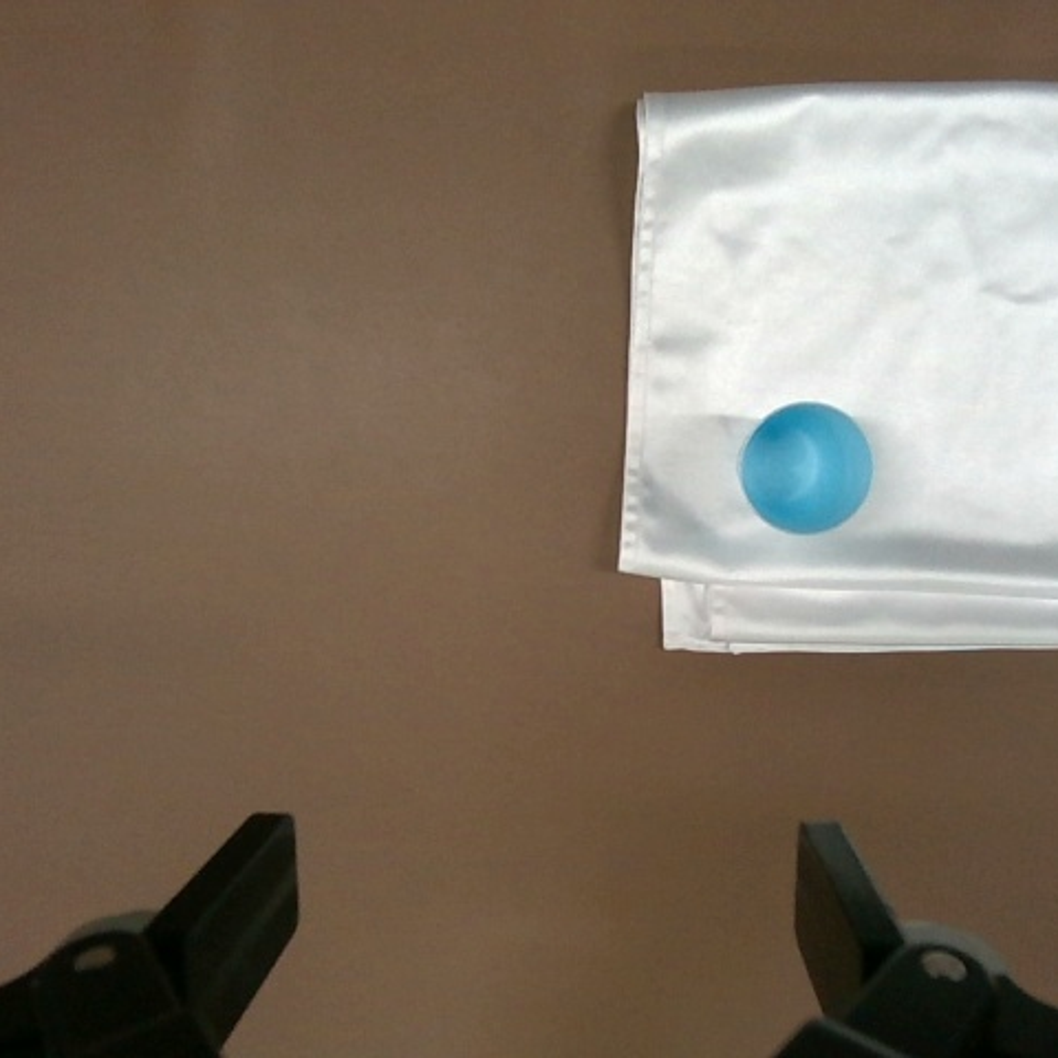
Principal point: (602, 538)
<question>Determine the 3D coordinates of the blue cup in the camera frame, defined as x right, y down, z forward, and express them in millimeters.</question>
<answer>(112, -41, 467)</answer>
